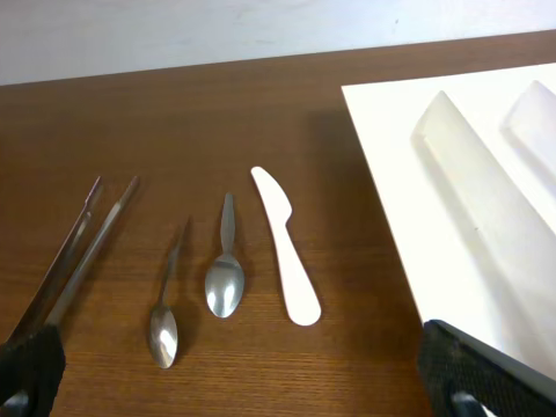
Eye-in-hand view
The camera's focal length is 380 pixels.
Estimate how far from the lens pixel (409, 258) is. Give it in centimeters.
22.6cm
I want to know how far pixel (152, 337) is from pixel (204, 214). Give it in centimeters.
12.4cm
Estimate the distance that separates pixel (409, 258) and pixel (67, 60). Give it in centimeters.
61.0cm
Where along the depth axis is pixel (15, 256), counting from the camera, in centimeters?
31.2cm
